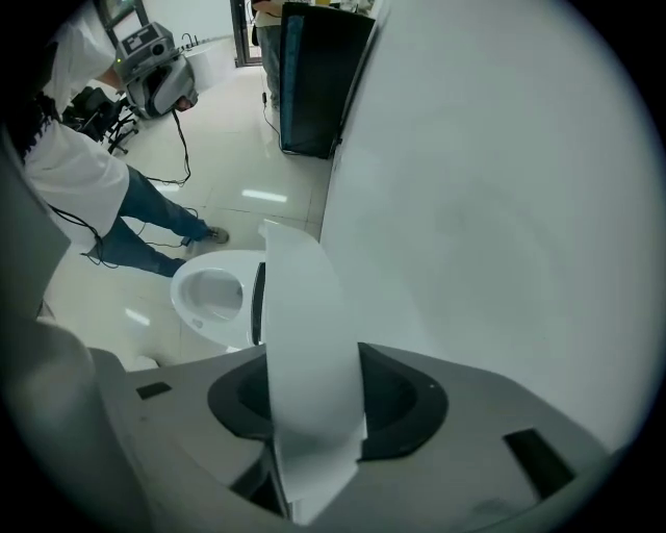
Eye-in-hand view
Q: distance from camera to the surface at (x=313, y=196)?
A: 44 inches
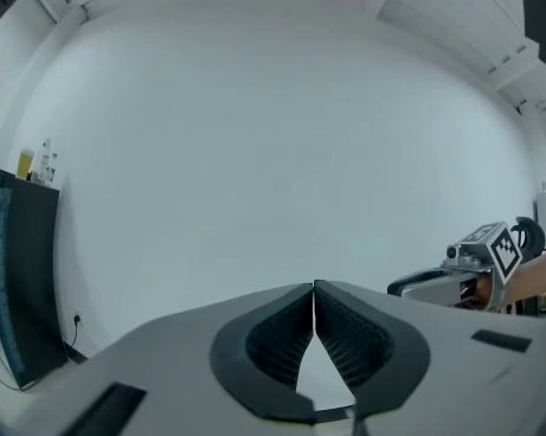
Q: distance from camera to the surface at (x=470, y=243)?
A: 6 inches
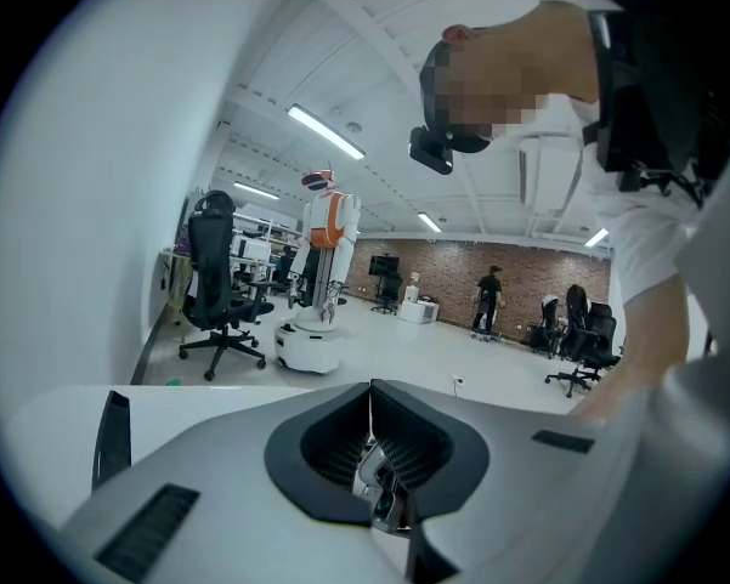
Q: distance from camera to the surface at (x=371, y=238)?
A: 238 inches
